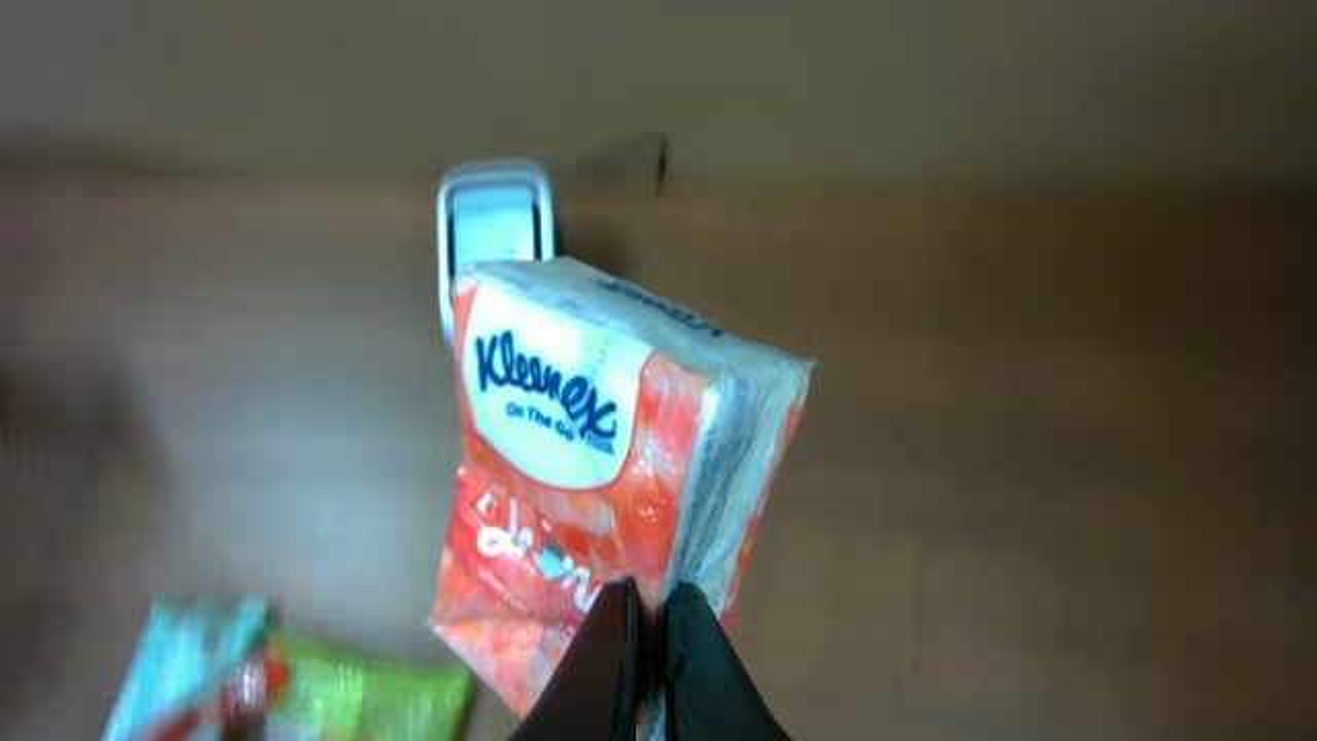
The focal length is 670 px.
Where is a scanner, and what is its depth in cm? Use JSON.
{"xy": [490, 217], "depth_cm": 50.3}
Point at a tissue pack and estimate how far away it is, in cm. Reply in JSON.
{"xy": [597, 484], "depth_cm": 9.4}
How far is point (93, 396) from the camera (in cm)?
58.1
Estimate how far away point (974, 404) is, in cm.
50.8
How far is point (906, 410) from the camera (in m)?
0.510
